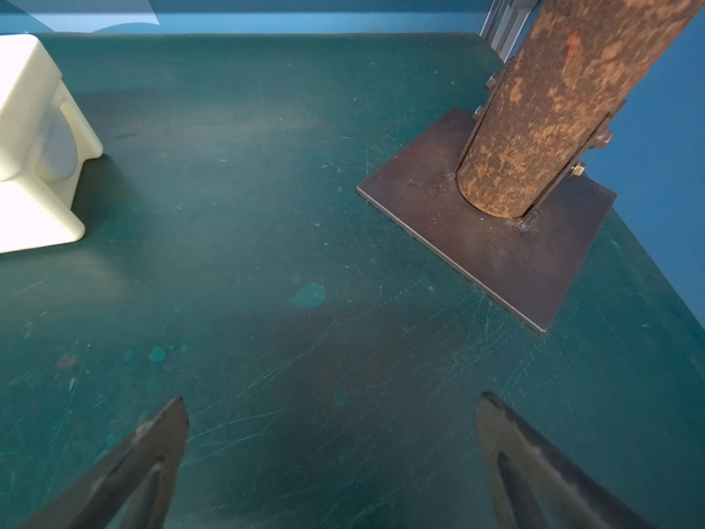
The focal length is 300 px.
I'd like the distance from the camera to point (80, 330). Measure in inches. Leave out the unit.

5.9

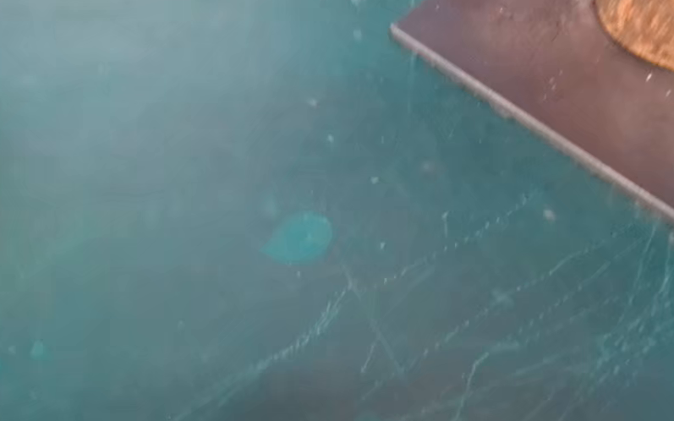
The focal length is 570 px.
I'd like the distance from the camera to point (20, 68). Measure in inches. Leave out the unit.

8.2

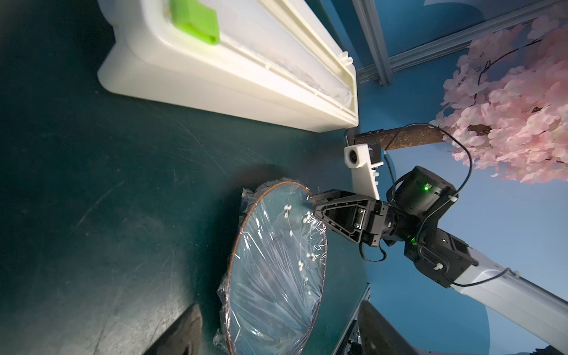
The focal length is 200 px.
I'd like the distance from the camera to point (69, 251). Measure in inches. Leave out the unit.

4.4

